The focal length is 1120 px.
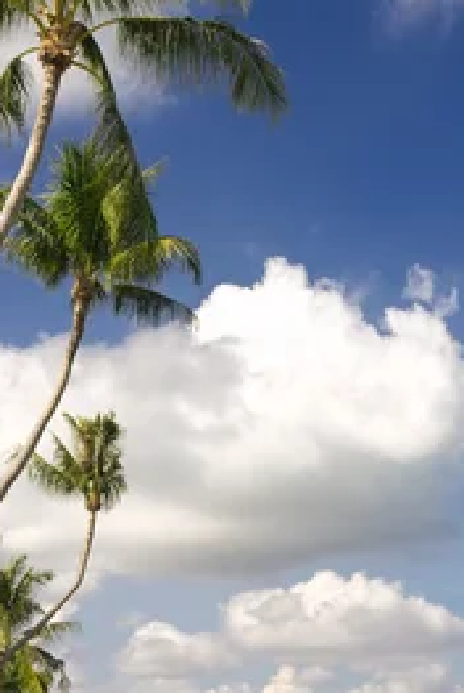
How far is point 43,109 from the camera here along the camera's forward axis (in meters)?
14.5

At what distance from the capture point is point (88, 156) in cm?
2251

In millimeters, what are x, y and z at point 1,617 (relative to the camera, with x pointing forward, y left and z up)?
(41115, 8669, -10190)

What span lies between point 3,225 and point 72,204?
8651 mm

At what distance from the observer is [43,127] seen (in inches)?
569

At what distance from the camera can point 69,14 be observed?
14816mm

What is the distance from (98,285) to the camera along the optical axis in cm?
2375

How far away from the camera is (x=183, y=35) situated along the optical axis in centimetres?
1507

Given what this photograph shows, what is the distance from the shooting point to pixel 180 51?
15.2 m

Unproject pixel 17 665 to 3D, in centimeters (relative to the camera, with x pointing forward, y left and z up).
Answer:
(4383, 863, -1280)

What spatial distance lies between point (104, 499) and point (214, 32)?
19223 millimetres

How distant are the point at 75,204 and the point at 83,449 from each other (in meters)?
11.2

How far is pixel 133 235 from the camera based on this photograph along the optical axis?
18970 mm

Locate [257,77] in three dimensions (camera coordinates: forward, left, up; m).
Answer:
(15.19, -0.32, 3.54)

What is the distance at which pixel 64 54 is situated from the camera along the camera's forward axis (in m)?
14.8

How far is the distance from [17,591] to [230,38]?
30653mm
